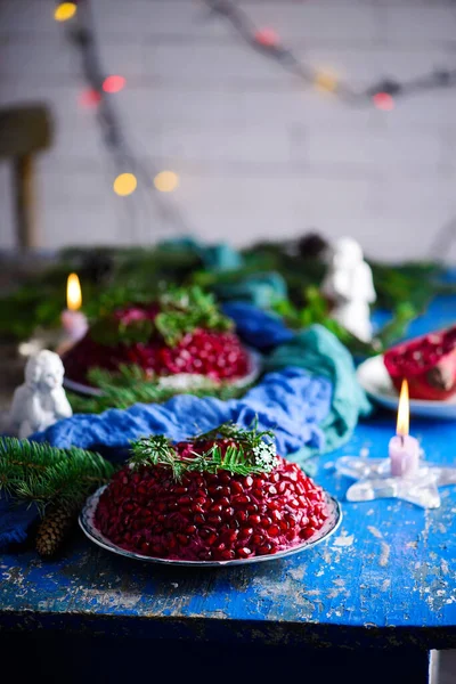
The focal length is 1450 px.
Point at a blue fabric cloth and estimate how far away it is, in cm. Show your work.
Location: (197, 414)
Endpoints: (33, 437), (330, 402)
Apparent size = sqrt((330 - 33)^2 + (437 - 402)^2) = 299 px
True size: about 28.8 cm
Distance = focal length * true size / apparent size = 1450 * 28.8 / 299 = 139.7 cm
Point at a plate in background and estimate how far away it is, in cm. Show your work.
Location: (178, 380)
Endpoints: (68, 389), (260, 371)
Apparent size = sqrt((260 - 68)^2 + (389 - 371)^2) = 193 px
True size: about 20.8 cm
Distance = focal length * true size / apparent size = 1450 * 20.8 / 193 = 156.3 cm
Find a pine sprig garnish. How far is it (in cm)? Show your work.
Location: (214, 455)
Endpoints: (131, 456), (275, 450)
Apparent size = sqrt((275 - 131)^2 + (456 - 450)^2) = 144 px
True size: about 11.9 cm
Distance = focal length * true size / apparent size = 1450 * 11.9 / 144 = 119.8 cm
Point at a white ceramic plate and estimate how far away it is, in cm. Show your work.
Location: (133, 555)
Endpoints: (81, 528), (327, 537)
Apparent size = sqrt((327 - 81)^2 + (537 - 528)^2) = 246 px
True size: about 20.4 cm
Distance = focal length * true size / apparent size = 1450 * 20.4 / 246 = 120.2 cm
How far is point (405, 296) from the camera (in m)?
2.096
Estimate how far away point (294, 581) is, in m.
1.158
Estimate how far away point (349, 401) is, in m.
1.507
